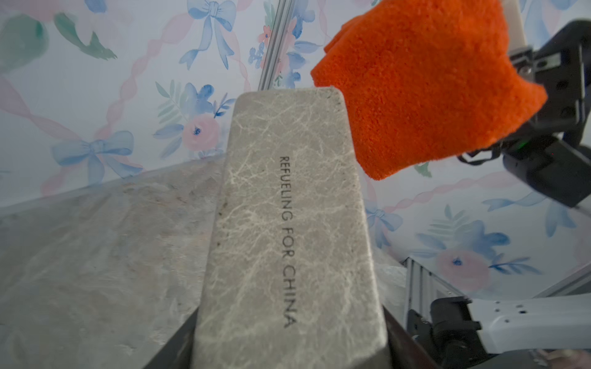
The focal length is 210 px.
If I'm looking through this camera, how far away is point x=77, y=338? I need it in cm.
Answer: 28.0
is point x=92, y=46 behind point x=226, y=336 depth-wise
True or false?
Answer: True
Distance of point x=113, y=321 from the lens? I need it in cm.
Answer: 30.7
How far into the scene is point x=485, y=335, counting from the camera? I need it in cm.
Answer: 34.0
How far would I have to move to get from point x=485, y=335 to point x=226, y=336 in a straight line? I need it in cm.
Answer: 47.2
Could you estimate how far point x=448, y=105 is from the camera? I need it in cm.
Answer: 15.1
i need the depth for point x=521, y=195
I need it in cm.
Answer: 52.4
